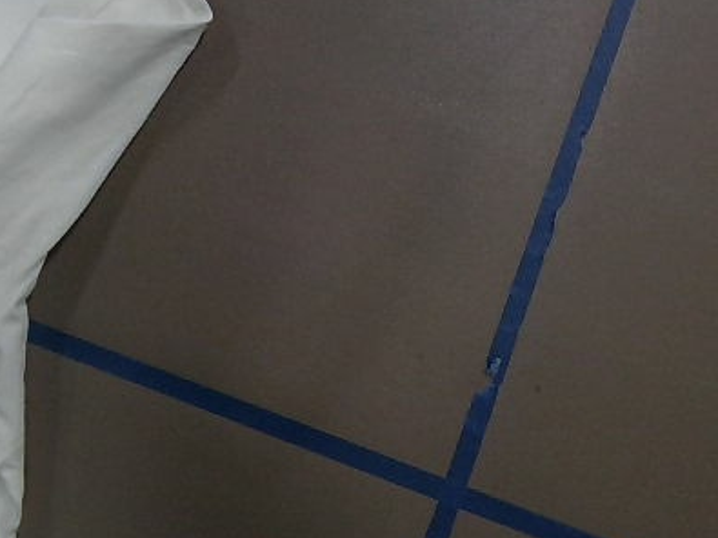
* **range to point 262,400:** 38 cm
* **3D dist point 662,11 to point 566,282:** 14 cm
* **distance camera to point 566,282:** 40 cm
* **point 353,298 to point 262,400 straight line:** 6 cm
